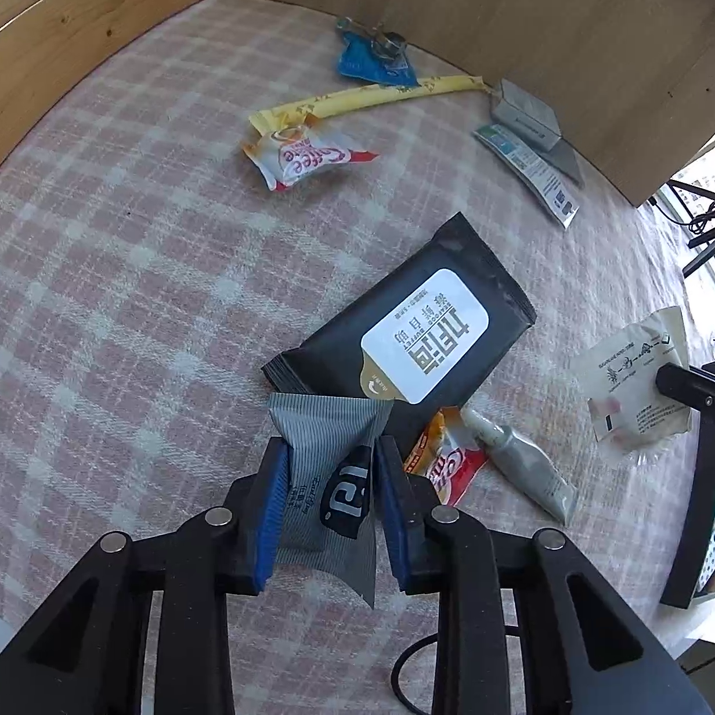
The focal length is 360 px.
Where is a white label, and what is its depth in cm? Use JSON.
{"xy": [417, 344], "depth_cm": 15.4}
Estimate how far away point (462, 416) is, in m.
0.164
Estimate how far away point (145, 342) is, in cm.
14.0
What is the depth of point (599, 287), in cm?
22.6
